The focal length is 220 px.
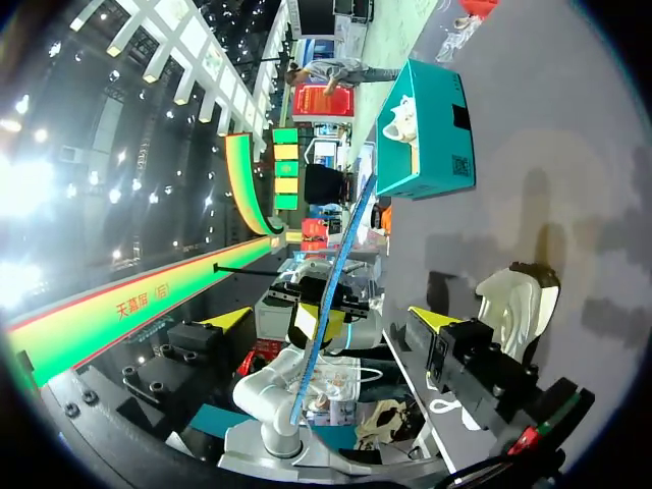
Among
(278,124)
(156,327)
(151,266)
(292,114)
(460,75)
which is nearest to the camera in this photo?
(460,75)

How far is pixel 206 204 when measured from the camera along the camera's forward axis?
6674 millimetres

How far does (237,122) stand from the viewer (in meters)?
7.212

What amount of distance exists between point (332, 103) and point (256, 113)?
3276mm

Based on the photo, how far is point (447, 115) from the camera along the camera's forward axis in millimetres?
356

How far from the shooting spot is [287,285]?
283 millimetres

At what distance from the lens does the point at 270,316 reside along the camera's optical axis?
504.0 cm

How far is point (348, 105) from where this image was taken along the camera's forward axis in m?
6.984

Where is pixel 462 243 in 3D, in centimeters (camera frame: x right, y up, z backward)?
(30.4, -2.0, -42.4)

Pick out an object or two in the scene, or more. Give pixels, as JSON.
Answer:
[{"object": "insole", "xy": [340, 254]}]

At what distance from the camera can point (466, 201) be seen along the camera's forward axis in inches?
16.17

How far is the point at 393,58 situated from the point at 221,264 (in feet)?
26.263

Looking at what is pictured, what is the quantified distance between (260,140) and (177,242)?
525.1 centimetres

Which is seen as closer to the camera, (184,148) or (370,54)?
(370,54)

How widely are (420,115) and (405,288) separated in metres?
0.608

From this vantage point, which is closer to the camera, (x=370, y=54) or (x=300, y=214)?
(x=370, y=54)

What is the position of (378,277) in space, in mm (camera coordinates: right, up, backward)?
(764, -649, -3199)

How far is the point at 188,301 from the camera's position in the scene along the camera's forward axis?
581.4cm
